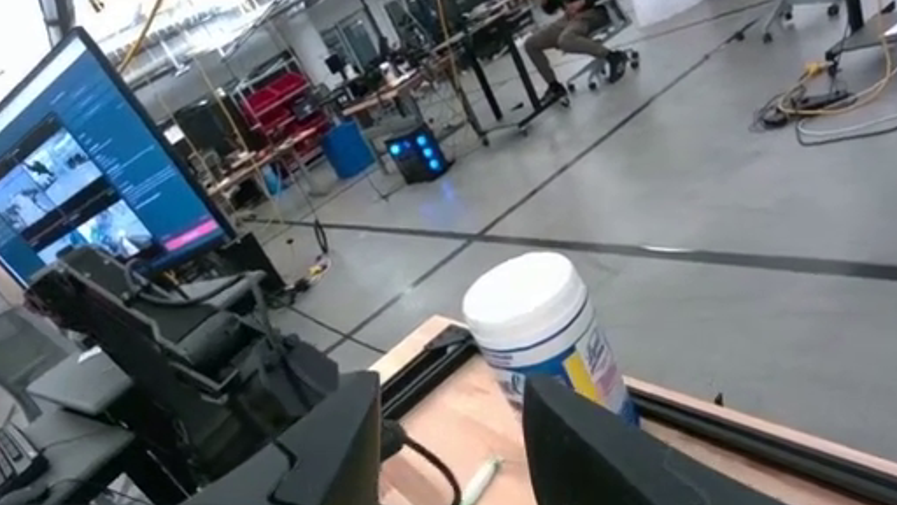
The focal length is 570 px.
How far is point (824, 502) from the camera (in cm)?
43.6
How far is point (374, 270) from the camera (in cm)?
402.7
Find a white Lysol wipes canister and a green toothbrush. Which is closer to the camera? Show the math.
White Lysol wipes canister: at (528, 304), depth ≈ 47.3 cm
Green toothbrush: at (477, 486), depth ≈ 62.3 cm
Comparison: 47.3 < 62.3
Answer: white Lysol wipes canister
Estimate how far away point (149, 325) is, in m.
0.53
